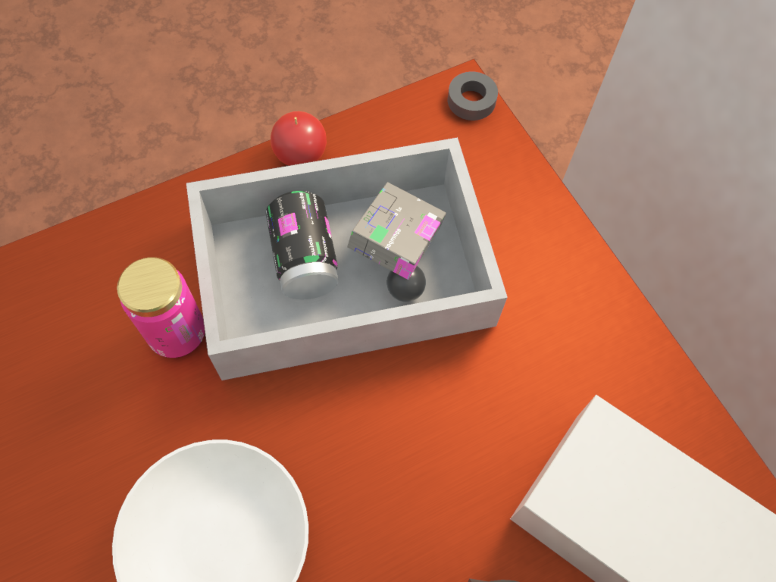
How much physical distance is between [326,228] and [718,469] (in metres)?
0.474

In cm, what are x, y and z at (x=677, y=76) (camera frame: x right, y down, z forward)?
(40.4, -29.9, 108.3)

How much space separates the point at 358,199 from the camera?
0.908m

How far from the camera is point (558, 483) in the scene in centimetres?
70.0

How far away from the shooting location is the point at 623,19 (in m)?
2.030

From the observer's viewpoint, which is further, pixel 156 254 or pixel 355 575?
pixel 156 254

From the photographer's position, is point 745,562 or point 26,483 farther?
point 26,483

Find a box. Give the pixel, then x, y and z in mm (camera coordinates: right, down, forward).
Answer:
[396, 230], at (9, -63, 812)

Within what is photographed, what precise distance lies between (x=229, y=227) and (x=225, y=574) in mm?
377

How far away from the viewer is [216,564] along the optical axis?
2.400 ft

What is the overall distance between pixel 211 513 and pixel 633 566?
15.50 inches

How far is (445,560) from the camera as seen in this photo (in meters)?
0.741

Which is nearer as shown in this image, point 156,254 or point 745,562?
point 745,562

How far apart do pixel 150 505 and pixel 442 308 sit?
1.111 ft

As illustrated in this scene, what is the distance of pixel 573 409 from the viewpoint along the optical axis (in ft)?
2.651

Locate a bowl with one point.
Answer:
(212, 519)

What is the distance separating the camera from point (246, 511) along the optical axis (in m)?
0.753

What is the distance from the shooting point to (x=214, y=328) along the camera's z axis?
29.83 inches

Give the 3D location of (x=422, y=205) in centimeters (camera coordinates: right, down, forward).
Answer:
(3.7, -9.3, 84.2)
